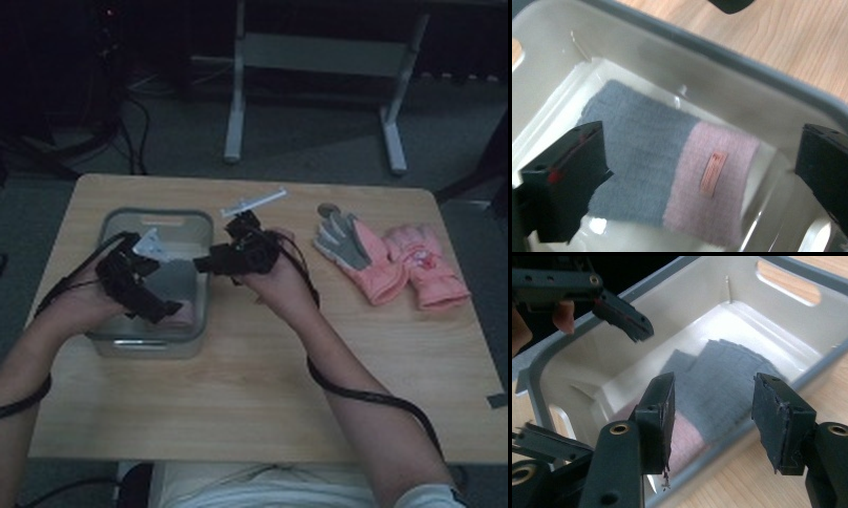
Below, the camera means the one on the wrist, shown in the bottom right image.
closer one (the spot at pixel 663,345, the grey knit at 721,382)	grey knit at 721,382
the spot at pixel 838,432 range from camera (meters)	0.07
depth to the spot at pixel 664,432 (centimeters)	8
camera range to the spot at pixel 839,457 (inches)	2
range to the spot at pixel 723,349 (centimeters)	25
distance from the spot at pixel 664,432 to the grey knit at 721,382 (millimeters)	161
